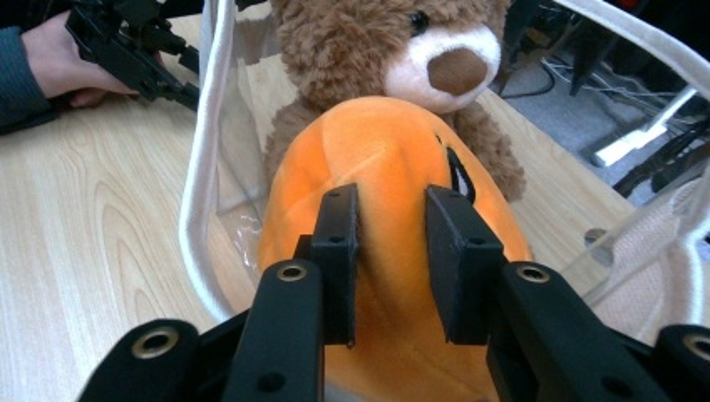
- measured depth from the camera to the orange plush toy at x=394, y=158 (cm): 10.9
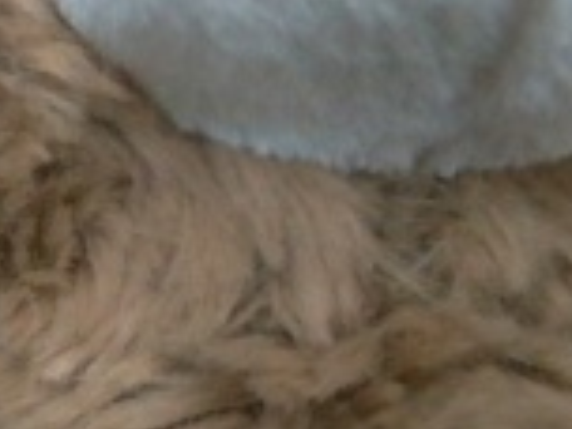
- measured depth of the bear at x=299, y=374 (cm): 6.9
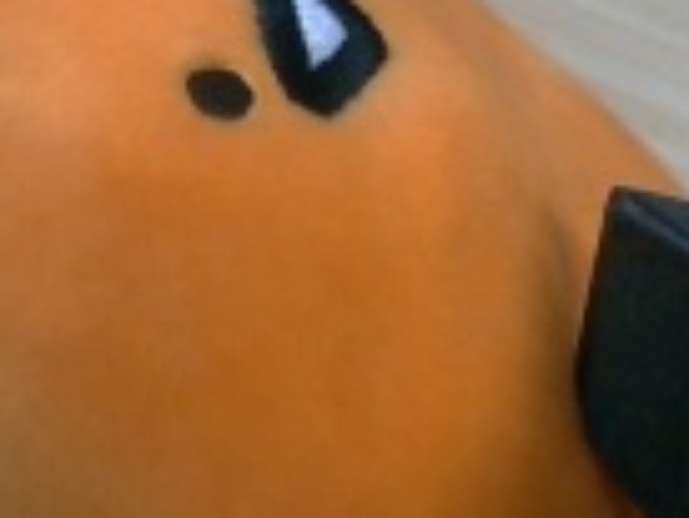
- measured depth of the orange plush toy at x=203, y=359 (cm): 8.9
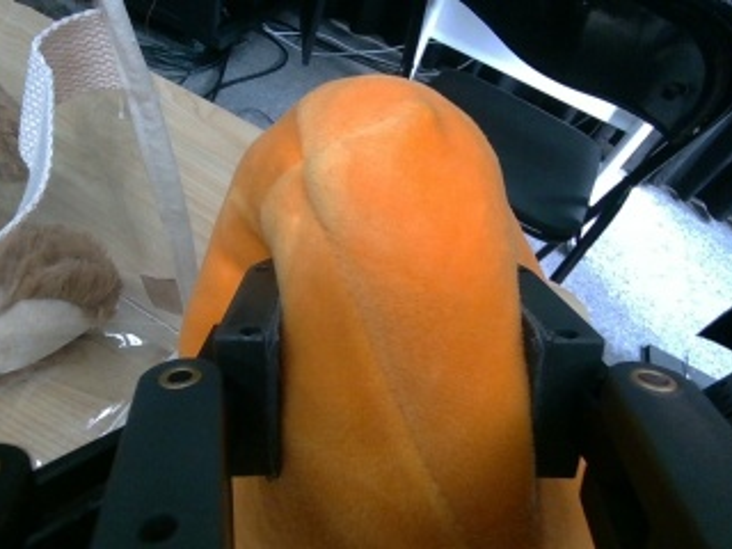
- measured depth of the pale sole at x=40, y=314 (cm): 20.5
